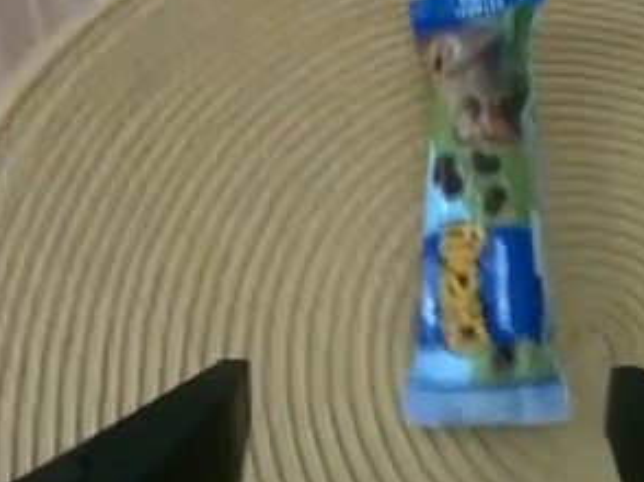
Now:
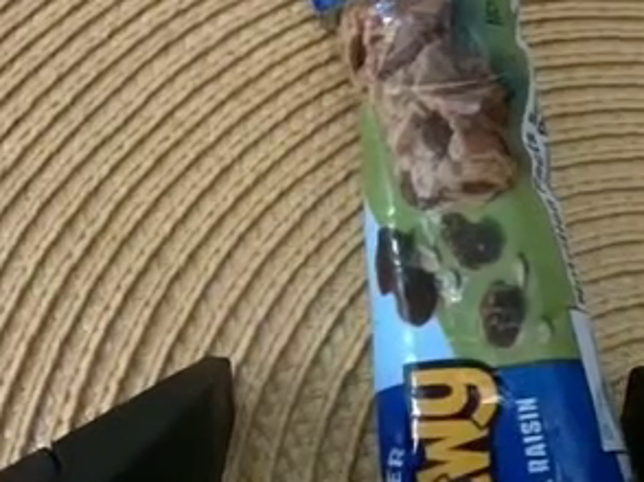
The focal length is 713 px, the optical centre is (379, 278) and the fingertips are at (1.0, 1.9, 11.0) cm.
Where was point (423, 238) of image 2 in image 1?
[459, 160]
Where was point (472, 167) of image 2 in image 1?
[491, 129]
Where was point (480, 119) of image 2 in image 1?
[499, 107]
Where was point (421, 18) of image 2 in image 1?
[475, 49]
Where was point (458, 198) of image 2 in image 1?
[481, 142]
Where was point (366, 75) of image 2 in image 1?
[441, 74]
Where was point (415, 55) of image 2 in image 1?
[468, 67]
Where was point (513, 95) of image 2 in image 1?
[519, 97]
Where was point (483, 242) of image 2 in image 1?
[489, 165]
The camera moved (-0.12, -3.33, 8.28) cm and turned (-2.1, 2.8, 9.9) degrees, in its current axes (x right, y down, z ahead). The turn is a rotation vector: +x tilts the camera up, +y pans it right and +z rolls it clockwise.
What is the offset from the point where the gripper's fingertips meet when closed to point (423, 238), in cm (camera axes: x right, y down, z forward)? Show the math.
Match in image 1: (459, 160)
Lens distortion: small
Without the rotation = (459, 160) rotated by (2.1, -2.8, -9.9) degrees = (401, 124)
Shift in y = 124 - 238 = -114 px
Pixels from centre = 124 - 278 = -154 px
Depth = (focal length × move down - pixels from centre × move ahead) / shift = (713 × (-3.33) - (-154) × 8.28) / (-114) = (-2374.29 - (-1275.12)) / (-114) = -1099.17 / (-114) = 9.6 cm
Right of the camera = (x - centre x) × depth / focal length = (423 - 379) × 9.6 / 713 = 0.6 cm
Down from the camera = (y - centre y) × depth / focal length = (238 - 278) × 9.6 / 713 = -0.5 cm
Offset = (right, down, depth) - fingertips = (0.6, -0.5, 9.6) - (1.0, 1.9, 11.0) = (-0.4, -2.4, -1.4) cm
Between the fingers? no
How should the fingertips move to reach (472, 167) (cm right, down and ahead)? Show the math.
Match in image 1: (491, 129)
Lens distortion: small
Without the rotation = (491, 129) rotated by (2.1, -2.8, -9.9) degrees = (427, 88)
Shift in y = 88 - 167 = -79 px
Pixels from centre = 88 - 278 = -190 px
Depth = (focal length × move down - pixels from centre × move ahead) / shift = (713 × (-3.33) - (-190) × 8.28) / (-79) = (-2374.29 - (-1573.2)) / (-79) = -801.09 / (-79) = 10.1 cm
Right of the camera = (x - centre x) × depth / focal length = (472 - 379) × 10.1 / 713 = 1.3 cm
Down from the camera = (y - centre y) × depth / focal length = (167 - 278) × 10.1 / 713 = -1.6 cm
Offset = (right, down, depth) - fingertips = (1.3, -1.6, 10.1) - (1.0, 1.9, 11.0) = (0.3, -3.5, -0.9) cm
Between the fingers? no
